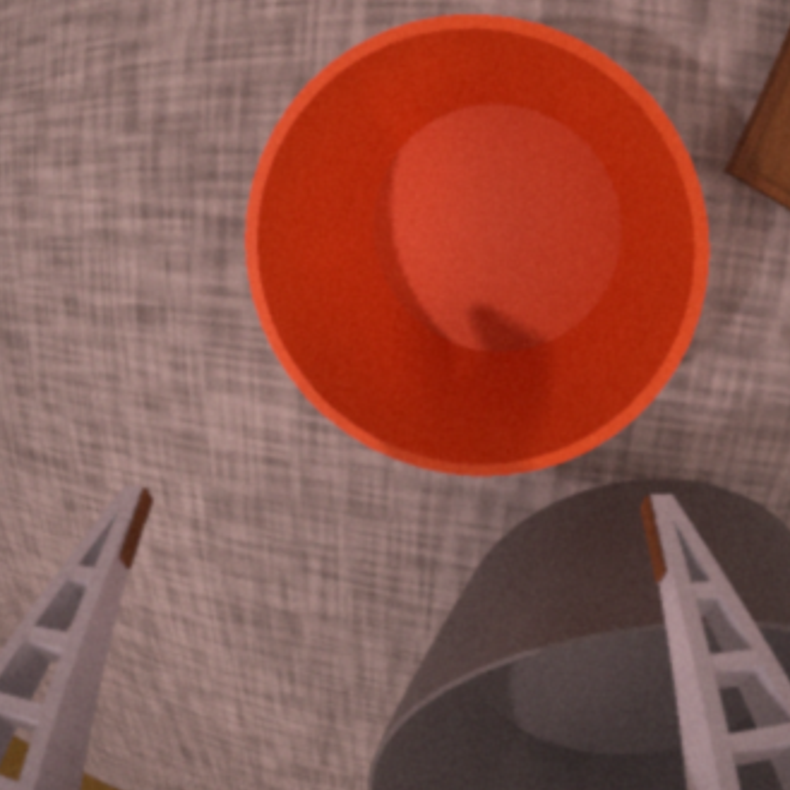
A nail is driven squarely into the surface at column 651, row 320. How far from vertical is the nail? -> 81°
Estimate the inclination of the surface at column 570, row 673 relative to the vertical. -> 90°
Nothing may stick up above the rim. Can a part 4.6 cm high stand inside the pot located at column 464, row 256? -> Yes
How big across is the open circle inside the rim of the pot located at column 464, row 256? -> 11.5 cm
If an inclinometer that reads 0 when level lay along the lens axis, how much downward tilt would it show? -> 64°
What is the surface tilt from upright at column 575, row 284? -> 90°
